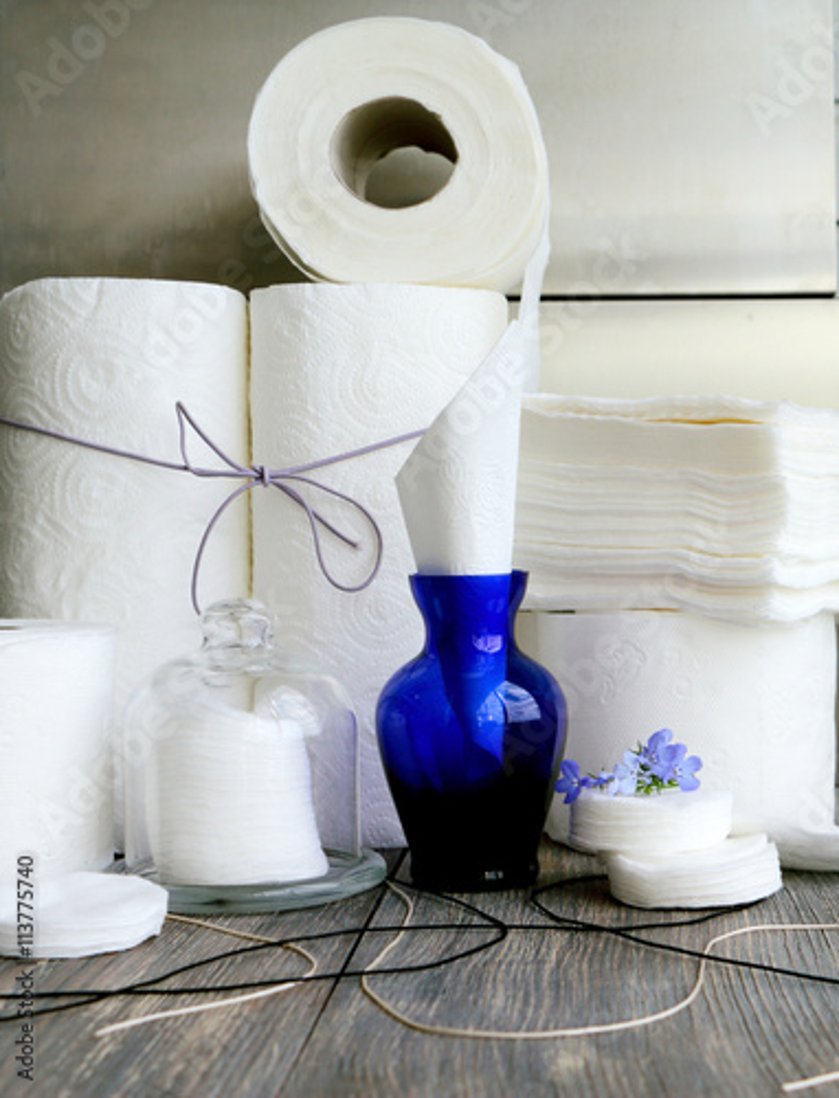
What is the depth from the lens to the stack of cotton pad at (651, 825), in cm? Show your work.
Edges: (570, 821), (732, 821)
Physical size across the line of sight ≈ 7.4 cm
Size in the image = 732 − 570 = 162 px
Focal length ≈ 1220 px
Distance from the camera = focal length × physical size / size in the image = 1220 × 7.4 / 162 = 55.7 cm
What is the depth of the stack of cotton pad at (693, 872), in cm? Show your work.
Edges: (610, 888), (780, 865)
Physical size across the line of sight ≈ 7.5 cm
Size in the image = √((780 − 610)² + (888 − 865)²) = 172 px
Distance from the camera = focal length × physical size / size in the image = 1220 × 7.5 / 172 = 53.2 cm
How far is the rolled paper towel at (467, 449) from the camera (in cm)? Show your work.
Edges: (511, 323), (494, 575)
Physical size across the line of sight ≈ 11.4 cm
Size in the image = √((511 − 494)² + (575 − 323)²) = 253 px
Distance from the camera = focal length × physical size / size in the image = 1220 × 11.4 / 253 = 55.0 cm
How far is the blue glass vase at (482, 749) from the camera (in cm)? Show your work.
Edges: (468, 576), (474, 891)
Physical size across the line of sight ≈ 14.4 cm
Size in the image = √((474 − 468)² + (891 − 576)²) = 315 px
Distance from the camera = focal length × physical size / size in the image = 1220 × 14.4 / 315 = 55.8 cm
